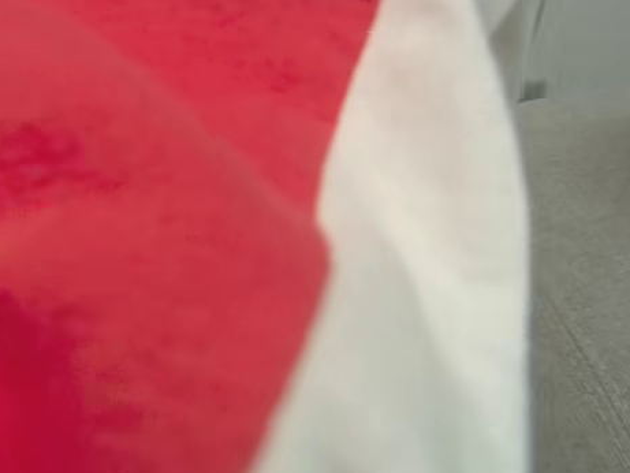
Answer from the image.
When point [581, 103] and point [629, 428] are compared by distance to the camera, the closer is point [629, 428].
Of point [611, 387] and point [569, 183], the one with the larger depth is point [569, 183].
The camera sees point [545, 280] at a depth of thirty-three centimetres.
